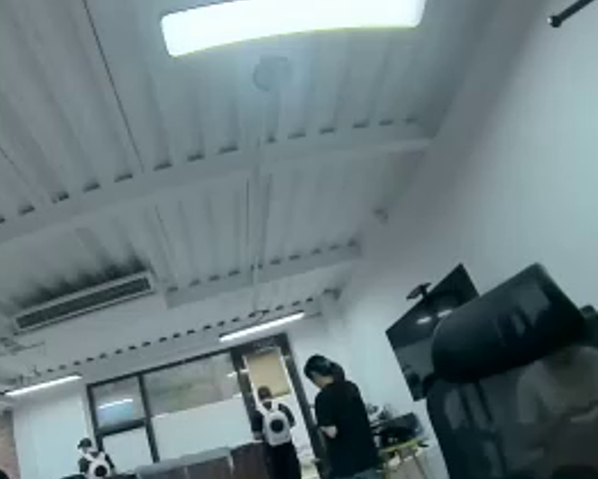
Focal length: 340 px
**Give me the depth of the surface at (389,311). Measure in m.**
3.793 metres.

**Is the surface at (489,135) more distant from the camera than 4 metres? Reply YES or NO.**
NO.

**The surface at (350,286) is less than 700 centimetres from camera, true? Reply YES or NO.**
YES.

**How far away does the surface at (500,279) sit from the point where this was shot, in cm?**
229.9 centimetres.

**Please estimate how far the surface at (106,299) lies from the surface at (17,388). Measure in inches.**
90.9 inches.

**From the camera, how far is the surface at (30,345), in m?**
2.719 metres.

